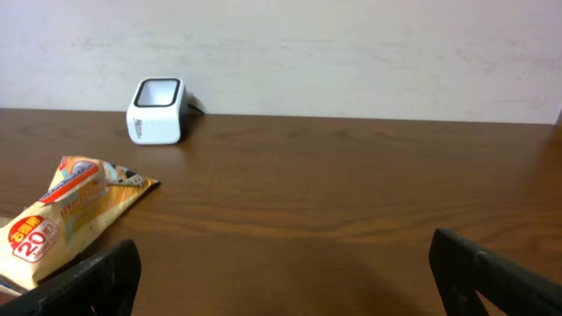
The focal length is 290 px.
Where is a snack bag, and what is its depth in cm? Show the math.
Position in the image: (94, 188)
Edge pixels: (42, 196), (87, 245)
Apparent size = sqrt((87 - 42)^2 + (245 - 196)^2) = 67 px
True size ≈ 6.5 cm
Distance = focal length * true size / apparent size = 290 * 6.5 / 67 = 28.1 cm
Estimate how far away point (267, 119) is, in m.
0.592
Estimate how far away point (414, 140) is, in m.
0.518
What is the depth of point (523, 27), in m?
0.503
